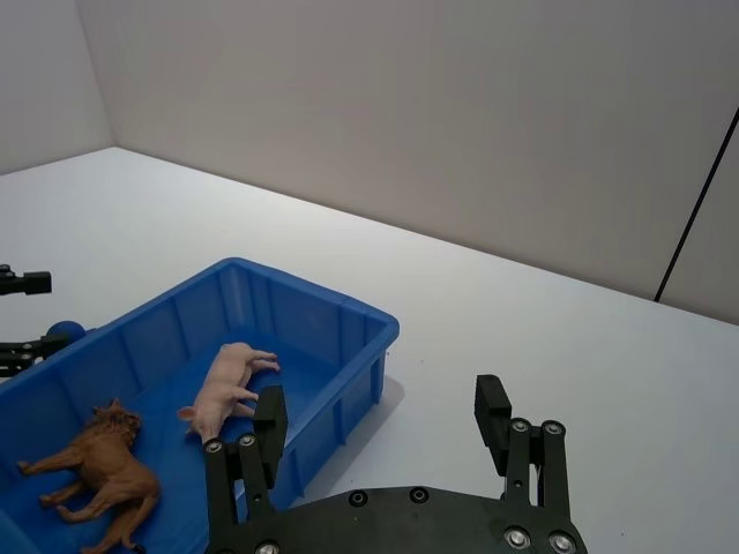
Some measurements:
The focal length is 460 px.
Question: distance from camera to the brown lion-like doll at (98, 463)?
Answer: The brown lion-like doll at (98, 463) sits about 27.7 cm away.

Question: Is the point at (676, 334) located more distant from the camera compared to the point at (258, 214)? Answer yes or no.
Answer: no

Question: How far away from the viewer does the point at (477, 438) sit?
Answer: Around 34.0 cm.

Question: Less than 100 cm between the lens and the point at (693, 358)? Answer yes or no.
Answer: yes

